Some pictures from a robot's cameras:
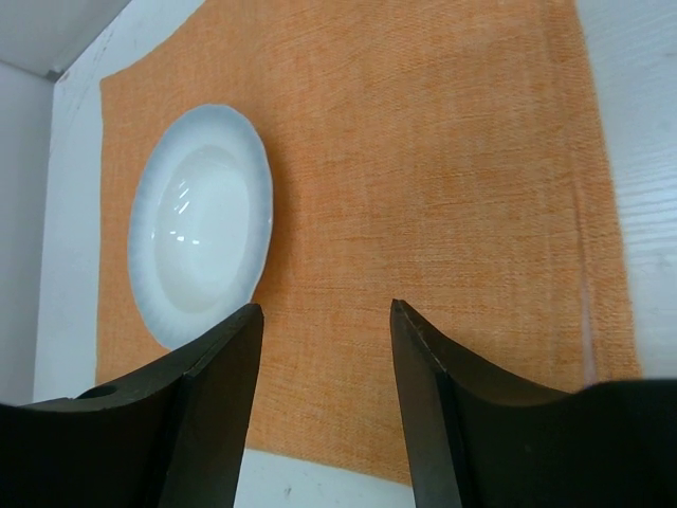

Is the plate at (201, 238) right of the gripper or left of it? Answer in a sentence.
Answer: The lateral correction needed for the plate at (201, 238) is to the left.
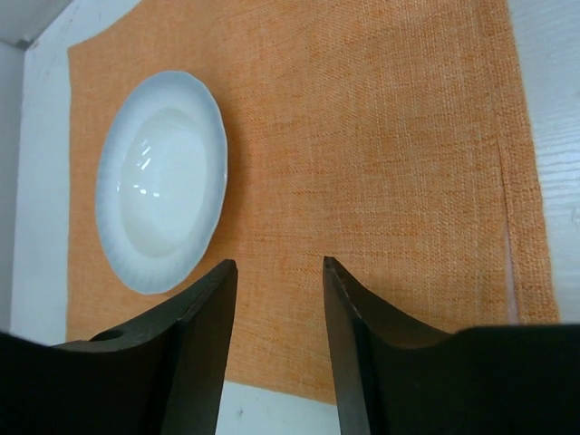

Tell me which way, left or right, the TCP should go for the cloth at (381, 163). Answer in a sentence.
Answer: For alignment with the cloth at (381, 163), the direction of travel is right.
